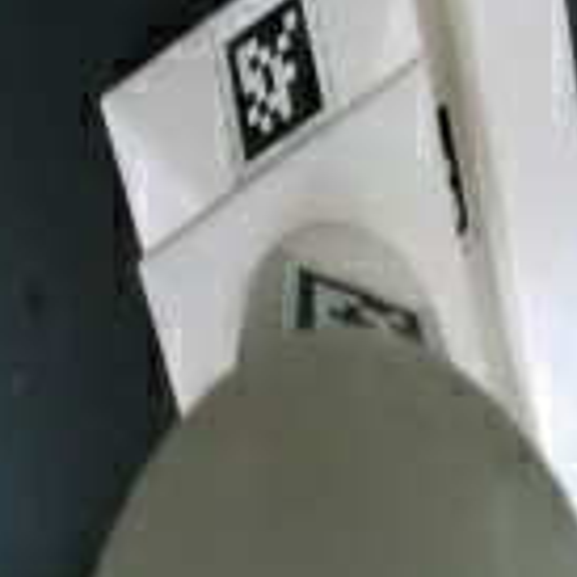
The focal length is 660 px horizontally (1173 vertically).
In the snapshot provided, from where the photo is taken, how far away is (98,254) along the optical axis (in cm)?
18.7

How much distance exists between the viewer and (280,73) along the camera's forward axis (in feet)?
0.536

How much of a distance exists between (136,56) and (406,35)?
0.233 feet

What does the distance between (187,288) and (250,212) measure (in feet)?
0.048

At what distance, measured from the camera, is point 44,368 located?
7.57 inches

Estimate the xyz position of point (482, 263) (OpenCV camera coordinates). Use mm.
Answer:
(52, -4, 177)

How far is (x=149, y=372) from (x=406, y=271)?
3.78 inches

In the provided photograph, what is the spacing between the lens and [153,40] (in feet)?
0.584

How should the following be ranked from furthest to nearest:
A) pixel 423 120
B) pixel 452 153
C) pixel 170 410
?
1. pixel 170 410
2. pixel 452 153
3. pixel 423 120

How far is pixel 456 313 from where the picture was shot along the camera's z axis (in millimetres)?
126

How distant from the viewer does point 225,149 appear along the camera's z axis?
163 millimetres

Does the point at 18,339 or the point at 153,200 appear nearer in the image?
the point at 153,200

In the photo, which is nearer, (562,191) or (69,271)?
(562,191)

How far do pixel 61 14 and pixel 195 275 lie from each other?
0.254ft

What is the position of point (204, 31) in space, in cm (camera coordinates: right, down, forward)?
(-2.1, -3.7, 16.9)

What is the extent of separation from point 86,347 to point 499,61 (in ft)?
0.392

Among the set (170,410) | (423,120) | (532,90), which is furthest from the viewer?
(170,410)

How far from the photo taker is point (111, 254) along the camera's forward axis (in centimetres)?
18.7

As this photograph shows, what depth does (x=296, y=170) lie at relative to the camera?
0.122 m

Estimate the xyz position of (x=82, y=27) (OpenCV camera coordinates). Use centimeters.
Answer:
(-5.4, -3.9, 17.7)

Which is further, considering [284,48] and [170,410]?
[170,410]

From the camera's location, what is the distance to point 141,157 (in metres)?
0.169
